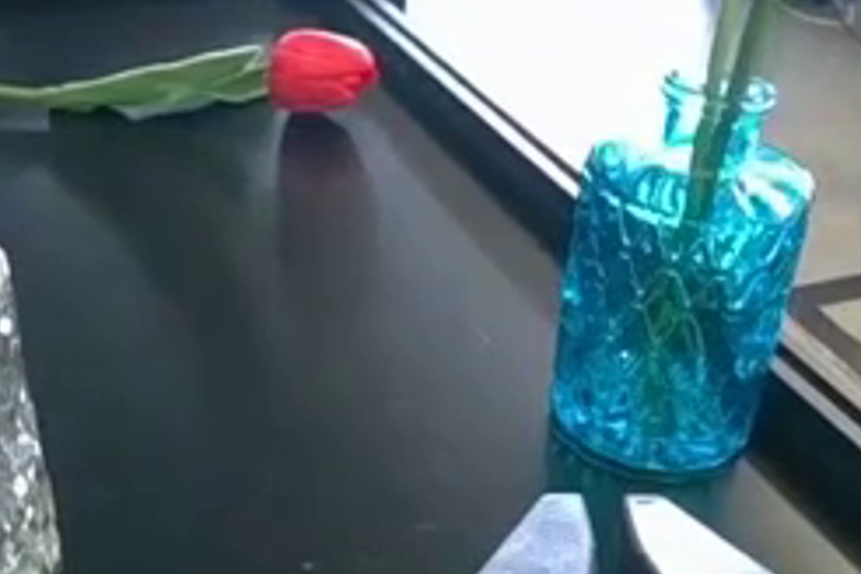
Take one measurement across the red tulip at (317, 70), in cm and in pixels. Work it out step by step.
Actual size ≈ 4.5 cm
Opposite edges: (271, 70), (376, 70)
Apparent size = 376 - 271 = 105 px
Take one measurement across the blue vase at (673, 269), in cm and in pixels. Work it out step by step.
Actual size ≈ 6.0 cm
Opposite edges: (571, 247), (786, 295)
Apparent size = √((786 - 571)² + (295 - 247)²) = 220 px
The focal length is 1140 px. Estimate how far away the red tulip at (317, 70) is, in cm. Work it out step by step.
Depth = focal length × actual size / apparent size = 1140 × 4.5 / 105 = 48.9 cm
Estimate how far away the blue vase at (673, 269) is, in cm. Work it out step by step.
Depth = focal length × actual size / apparent size = 1140 × 6.0 / 220 = 31.1 cm
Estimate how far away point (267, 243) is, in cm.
41.7
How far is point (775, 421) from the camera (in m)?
0.345
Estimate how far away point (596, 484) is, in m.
0.326
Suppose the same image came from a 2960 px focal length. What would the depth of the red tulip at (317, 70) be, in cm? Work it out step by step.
Depth = focal length × actual size / apparent size = 2960 × 4.5 / 105 = 126.9 cm
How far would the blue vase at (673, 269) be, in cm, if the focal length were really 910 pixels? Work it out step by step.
Depth = focal length × actual size / apparent size = 910 × 6.0 / 220 = 24.8 cm
